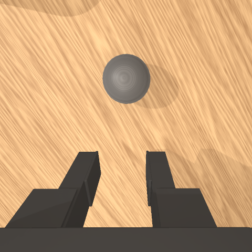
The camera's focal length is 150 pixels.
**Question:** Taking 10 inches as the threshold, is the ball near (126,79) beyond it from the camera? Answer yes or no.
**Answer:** no

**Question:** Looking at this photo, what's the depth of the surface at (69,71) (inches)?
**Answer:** approximately 6.1 inches

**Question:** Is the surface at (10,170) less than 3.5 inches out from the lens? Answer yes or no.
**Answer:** no

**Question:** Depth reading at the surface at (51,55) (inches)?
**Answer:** approximately 6.0 inches

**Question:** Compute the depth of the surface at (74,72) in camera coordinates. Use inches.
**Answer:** approximately 6.0 inches

